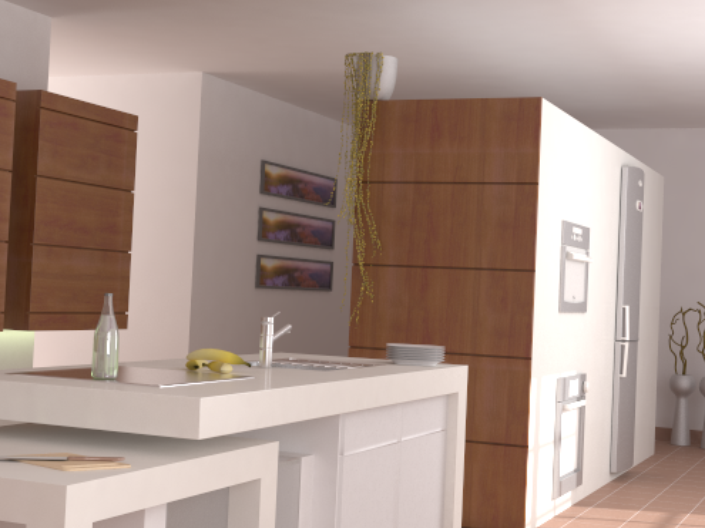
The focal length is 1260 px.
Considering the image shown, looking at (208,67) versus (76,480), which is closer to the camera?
(76,480)

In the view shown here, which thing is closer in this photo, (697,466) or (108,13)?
(108,13)

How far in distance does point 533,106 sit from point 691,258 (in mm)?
4744

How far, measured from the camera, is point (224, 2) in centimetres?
634

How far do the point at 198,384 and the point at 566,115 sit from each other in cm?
341

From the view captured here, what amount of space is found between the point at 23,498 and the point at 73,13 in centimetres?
461

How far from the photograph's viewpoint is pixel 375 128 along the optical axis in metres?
6.11

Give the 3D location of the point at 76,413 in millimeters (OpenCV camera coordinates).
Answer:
(-689, 372, 3134)

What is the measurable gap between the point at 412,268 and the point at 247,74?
2.97m

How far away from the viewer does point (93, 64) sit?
8345 mm

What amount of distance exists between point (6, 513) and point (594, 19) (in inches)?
181

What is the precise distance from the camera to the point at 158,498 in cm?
291

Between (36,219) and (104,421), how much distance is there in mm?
3319

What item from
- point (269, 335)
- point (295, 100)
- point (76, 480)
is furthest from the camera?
point (295, 100)

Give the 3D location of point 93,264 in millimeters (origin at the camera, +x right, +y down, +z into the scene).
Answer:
(-1381, 0, 6691)

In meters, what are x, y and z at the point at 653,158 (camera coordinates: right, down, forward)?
(2.43, -0.85, 10.28)

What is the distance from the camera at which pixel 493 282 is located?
5.86 meters

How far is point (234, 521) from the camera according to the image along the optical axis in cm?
343

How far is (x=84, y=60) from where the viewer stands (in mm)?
8194

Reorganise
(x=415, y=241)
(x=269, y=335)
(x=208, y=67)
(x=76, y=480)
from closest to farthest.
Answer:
(x=76, y=480), (x=269, y=335), (x=415, y=241), (x=208, y=67)

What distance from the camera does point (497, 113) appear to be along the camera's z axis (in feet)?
19.3

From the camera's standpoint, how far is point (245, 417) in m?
3.22

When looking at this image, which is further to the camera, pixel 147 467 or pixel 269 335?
pixel 269 335
